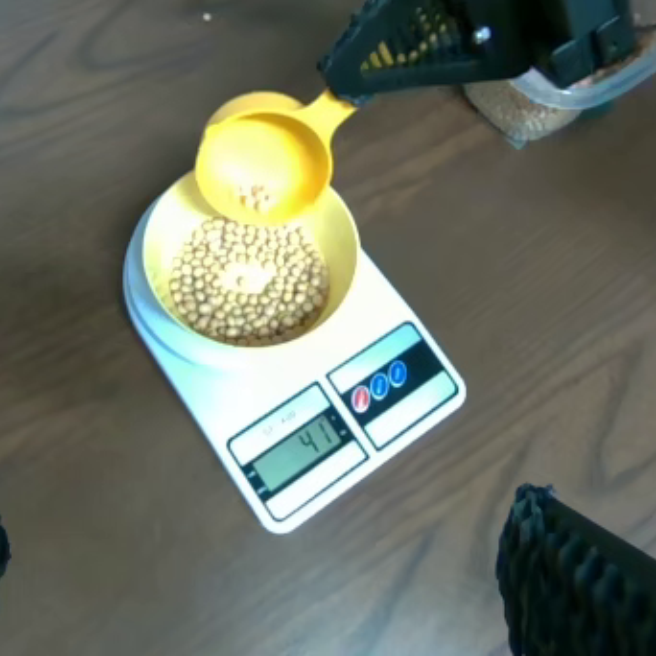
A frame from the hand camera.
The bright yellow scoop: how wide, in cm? 6.2
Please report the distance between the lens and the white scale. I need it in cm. 37.4
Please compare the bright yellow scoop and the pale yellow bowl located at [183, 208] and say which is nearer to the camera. bright yellow scoop
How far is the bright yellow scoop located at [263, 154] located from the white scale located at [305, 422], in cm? 16.2
